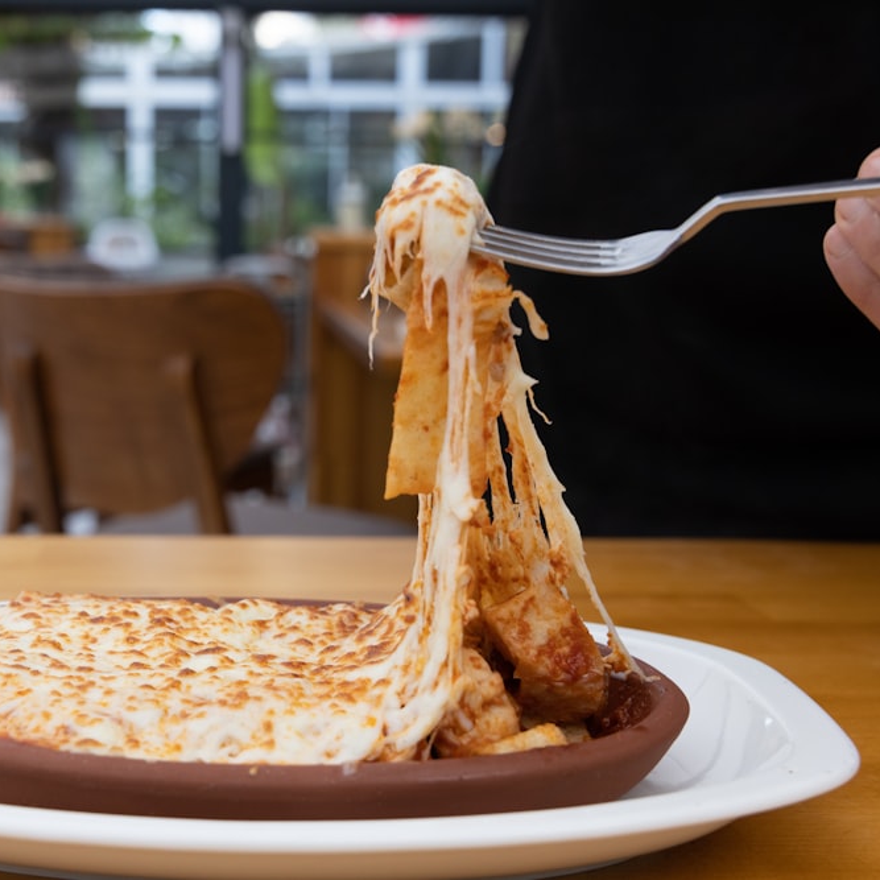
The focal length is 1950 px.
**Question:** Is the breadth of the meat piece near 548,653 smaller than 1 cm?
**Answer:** no

